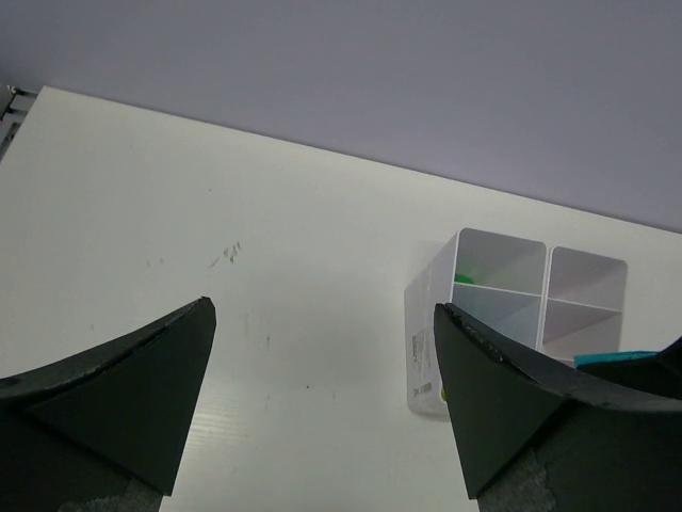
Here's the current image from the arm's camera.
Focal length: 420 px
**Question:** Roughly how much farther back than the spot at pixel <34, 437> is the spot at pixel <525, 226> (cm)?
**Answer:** 52.5 cm

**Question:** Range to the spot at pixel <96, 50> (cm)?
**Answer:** 43.8 cm

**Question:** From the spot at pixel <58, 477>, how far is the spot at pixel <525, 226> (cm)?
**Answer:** 61.2 cm

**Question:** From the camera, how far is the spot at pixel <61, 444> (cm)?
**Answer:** 7.0 cm

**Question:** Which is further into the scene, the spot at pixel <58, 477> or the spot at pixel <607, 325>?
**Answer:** The spot at pixel <607, 325>

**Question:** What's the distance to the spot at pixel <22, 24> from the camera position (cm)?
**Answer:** 41.8 cm

